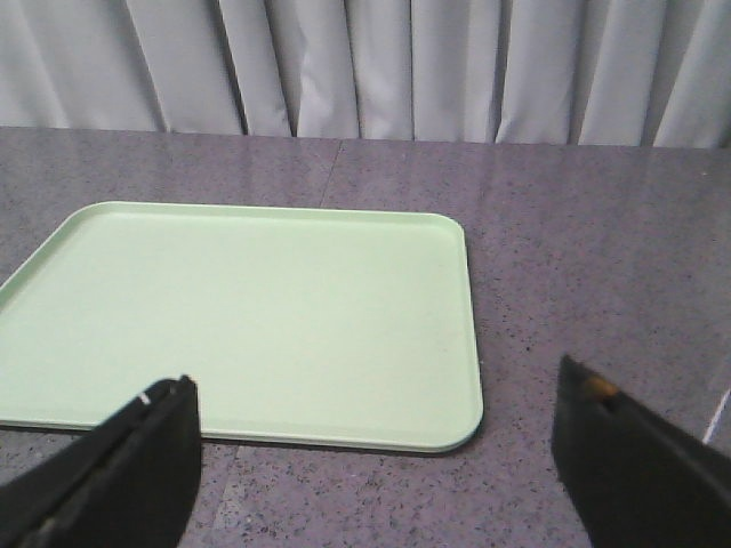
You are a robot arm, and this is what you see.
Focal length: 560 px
Q1. Give me the range from the camera to the point at (543, 139). Use cm.
A1. 69.8 cm

Q2. Which lies at the greater depth: the point at (51, 301) or the point at (724, 143)?
A2. The point at (724, 143)

Q3. From this vantage point, how far off is the point at (498, 320) in cm?
A3. 43.6 cm

Q4. Between the point at (487, 434) and the point at (404, 195), which is further from where the shot was taken?
A4. The point at (404, 195)

Q5. Camera-to-point at (489, 234) range in cm?
A5. 53.5 cm

